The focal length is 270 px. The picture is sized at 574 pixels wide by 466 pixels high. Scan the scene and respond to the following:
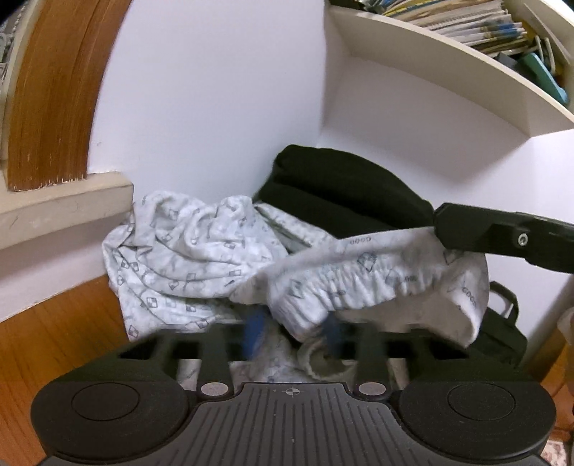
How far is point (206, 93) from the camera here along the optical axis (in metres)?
0.254

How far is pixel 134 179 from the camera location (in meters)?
0.220

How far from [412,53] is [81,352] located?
0.682 meters

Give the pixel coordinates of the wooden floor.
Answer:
(53, 341)

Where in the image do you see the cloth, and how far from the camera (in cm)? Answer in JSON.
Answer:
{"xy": [186, 258], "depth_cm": 22.6}

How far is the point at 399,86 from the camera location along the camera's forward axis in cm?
52.6

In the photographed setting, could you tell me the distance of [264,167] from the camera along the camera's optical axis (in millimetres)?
463

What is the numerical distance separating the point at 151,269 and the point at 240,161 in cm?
22.4

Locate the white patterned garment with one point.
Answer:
(376, 282)

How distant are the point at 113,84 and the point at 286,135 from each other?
36.2 cm

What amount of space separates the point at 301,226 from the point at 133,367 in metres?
0.357

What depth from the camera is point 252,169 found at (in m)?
0.428

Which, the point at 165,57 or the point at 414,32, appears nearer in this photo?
the point at 165,57

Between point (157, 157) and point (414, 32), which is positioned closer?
point (157, 157)

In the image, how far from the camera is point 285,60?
34.5 cm

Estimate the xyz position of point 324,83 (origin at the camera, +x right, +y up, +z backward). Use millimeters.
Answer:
(72, 348, -502)

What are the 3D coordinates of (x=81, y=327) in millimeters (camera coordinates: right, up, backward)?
(-179, -70, -170)

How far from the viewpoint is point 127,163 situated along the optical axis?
0.203 m

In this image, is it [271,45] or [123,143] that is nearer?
[123,143]

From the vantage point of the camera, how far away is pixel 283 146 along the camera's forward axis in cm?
49.0
